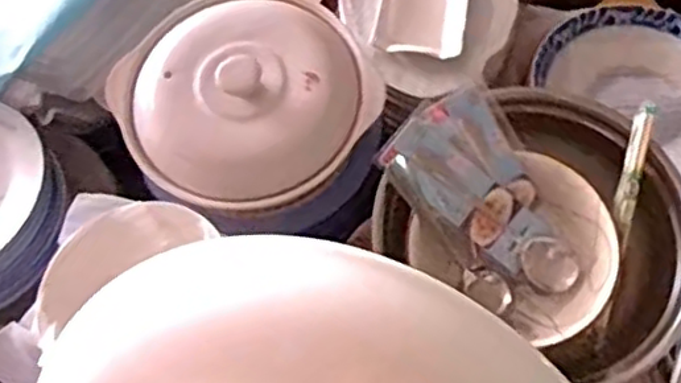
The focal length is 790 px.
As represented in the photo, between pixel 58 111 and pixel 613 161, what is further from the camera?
pixel 58 111

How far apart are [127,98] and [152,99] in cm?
2.5

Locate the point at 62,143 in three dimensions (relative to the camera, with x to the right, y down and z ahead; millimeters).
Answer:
(-317, -56, 891)

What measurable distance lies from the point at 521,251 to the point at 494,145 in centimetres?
9.7

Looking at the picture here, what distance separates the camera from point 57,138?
2.915 ft

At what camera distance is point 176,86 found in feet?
2.386

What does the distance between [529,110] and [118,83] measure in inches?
15.55

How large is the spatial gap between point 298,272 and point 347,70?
1.574 ft

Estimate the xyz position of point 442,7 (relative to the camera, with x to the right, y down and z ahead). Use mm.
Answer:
(118, -214, 901)

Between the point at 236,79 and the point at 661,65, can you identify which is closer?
the point at 236,79

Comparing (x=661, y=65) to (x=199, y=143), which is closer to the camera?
(x=199, y=143)

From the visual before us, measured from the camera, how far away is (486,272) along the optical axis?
70.7 centimetres

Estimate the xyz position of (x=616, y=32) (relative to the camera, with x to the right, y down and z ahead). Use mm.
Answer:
(320, -185, 908)

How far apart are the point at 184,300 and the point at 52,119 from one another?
668 mm

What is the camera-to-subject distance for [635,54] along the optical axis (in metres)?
0.896

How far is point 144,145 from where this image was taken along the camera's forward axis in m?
0.738

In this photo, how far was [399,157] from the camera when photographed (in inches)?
27.54

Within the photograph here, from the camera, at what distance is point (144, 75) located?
0.762 meters

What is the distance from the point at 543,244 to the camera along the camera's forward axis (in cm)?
71.0

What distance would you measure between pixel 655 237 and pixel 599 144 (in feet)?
0.304

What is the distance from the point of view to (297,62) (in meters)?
0.720
